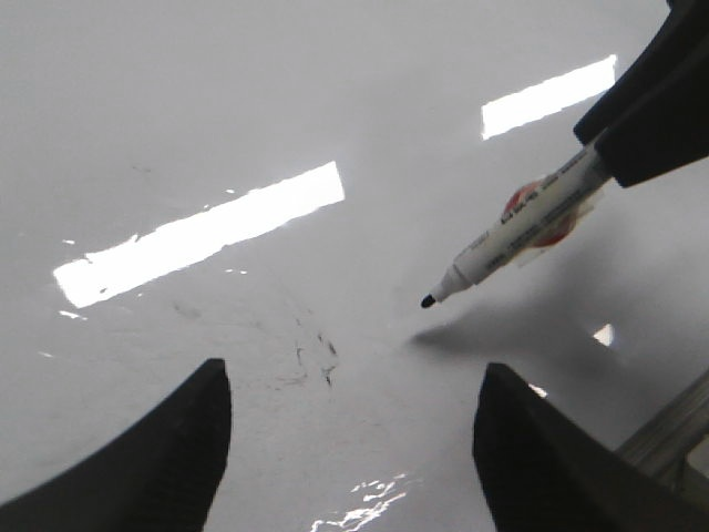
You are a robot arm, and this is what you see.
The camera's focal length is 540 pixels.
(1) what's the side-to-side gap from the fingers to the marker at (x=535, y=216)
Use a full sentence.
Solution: Laterally, the marker at (x=535, y=216) lies away from the gripper tips by 0.074 metres to the right.
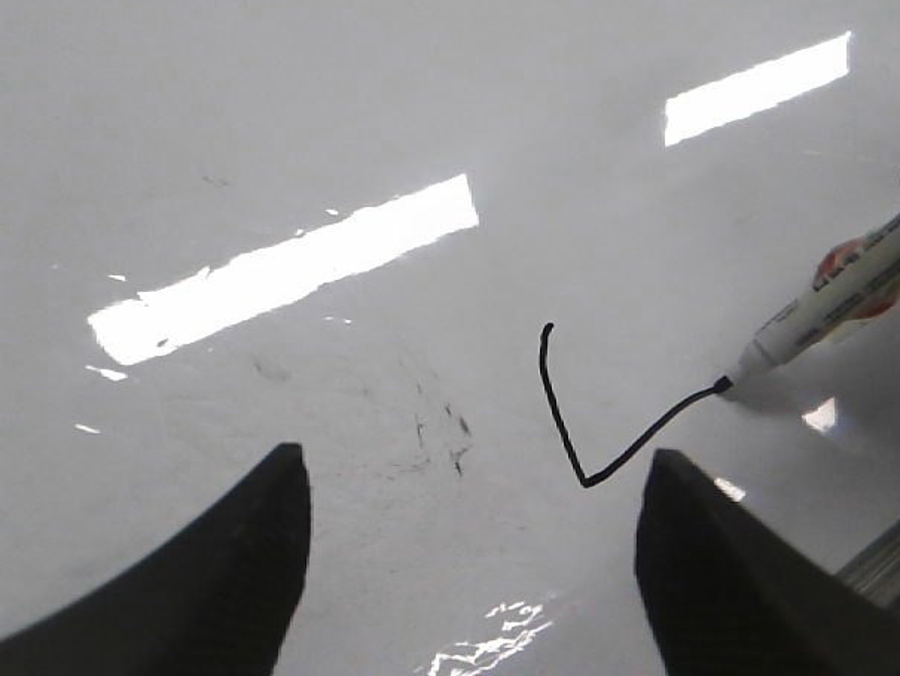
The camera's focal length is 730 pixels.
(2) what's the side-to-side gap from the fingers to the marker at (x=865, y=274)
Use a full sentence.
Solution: Laterally, the marker at (x=865, y=274) lies away from the gripper tips by 0.131 metres to the right.
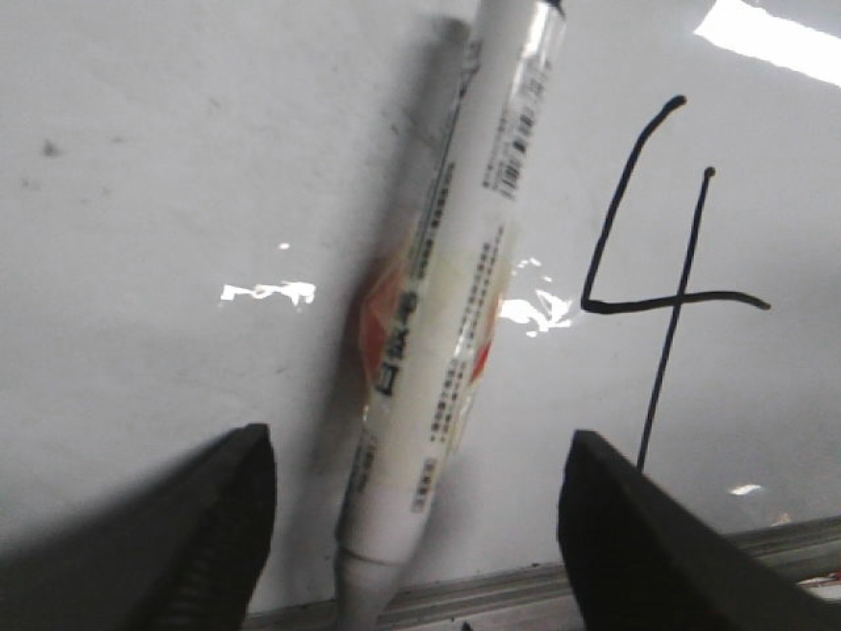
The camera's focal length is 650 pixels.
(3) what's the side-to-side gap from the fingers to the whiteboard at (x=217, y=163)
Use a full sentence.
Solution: Laterally, the whiteboard at (x=217, y=163) lies away from the gripper tips by 0.035 metres to the left.
